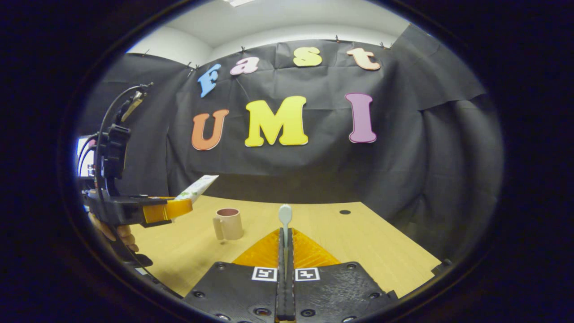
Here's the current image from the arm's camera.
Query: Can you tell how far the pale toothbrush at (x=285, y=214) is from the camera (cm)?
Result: About 14.0 cm.
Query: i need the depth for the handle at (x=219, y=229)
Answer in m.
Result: About 0.292 m.
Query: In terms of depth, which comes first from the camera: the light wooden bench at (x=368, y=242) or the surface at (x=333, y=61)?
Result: The light wooden bench at (x=368, y=242).
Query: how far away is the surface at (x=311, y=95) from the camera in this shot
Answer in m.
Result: About 0.702 m.
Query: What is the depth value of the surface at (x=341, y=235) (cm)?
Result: About 37.7 cm.
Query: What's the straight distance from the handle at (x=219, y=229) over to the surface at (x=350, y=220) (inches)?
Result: About 17.6 in.
